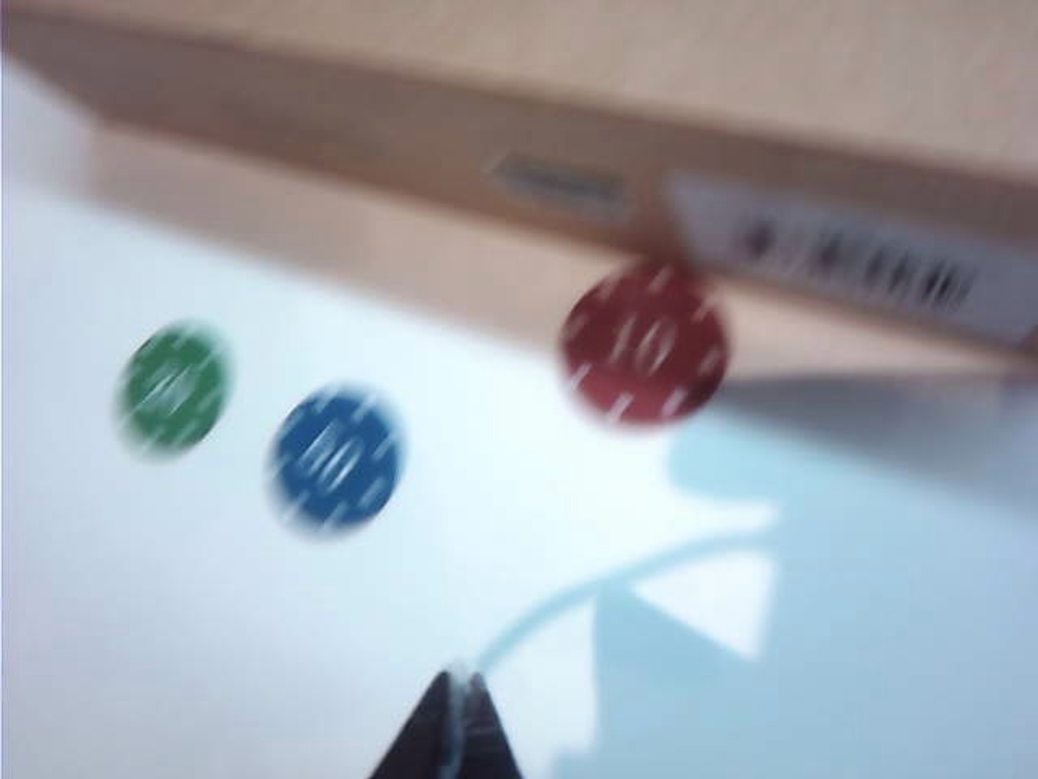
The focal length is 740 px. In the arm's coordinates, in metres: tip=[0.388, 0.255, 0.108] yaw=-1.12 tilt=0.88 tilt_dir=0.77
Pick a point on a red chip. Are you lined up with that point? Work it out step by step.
Red chip: pixel (643, 340)
Where the gripper would land if lowered vertically: (605, 644)
Error right in the picture ≈ 0.011 m
Error up in the picture ≈ 0.066 m
Picture right, in the arm's axes = (cos(yaw), sin(yaw)) = (cos(-1.12), sin(-1.12)) = (0.436, -0.900)
Picture up, in the arm's axes = (-sin(yaw), cos(yaw)) = (0.900, 0.436)
Move = error right × picture right + error up × picture up = 0.011 × (0.436, -0.900) + 0.066 × (0.900, 0.436) = (0.064, 0.019) m
Target = tip + move = (0.388, 0.255) + (0.064, 0.019) = (0.452, 0.274) m
Distance to move = √(0.064² + 0.019²) = 0.067 m
Lined up (within 0.02 m)? 0.067 ≥ 0.02, so no
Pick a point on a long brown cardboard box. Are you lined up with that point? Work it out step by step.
Long brown cardboard box: pixel (831, 146)
Where the gripper would land if lowered vertically: (605, 644)
Error right in the picture ≈ 0.050 m
Error up in the picture ≈ 0.067 m
Picture right, in the arm's axes = (cos(yaw), sin(yaw)) = (cos(-1.12), sin(-1.12)) = (0.436, -0.900)
Picture up, in the arm's axes = (-sin(yaw), cos(yaw)) = (0.900, 0.436)
Move = error right × picture right + error up × picture up = 0.050 × (0.436, -0.900) + 0.067 × (0.900, 0.436) = (0.082, -0.016) m
Target = tip + move = (0.388, 0.255) + (0.082, -0.016) = (0.470, 0.239) m
Distance to move = √(0.082² + (-0.016)²) = 0.084 m
Lined up (within 0.02 m)? 0.084 ≥ 0.02, so no
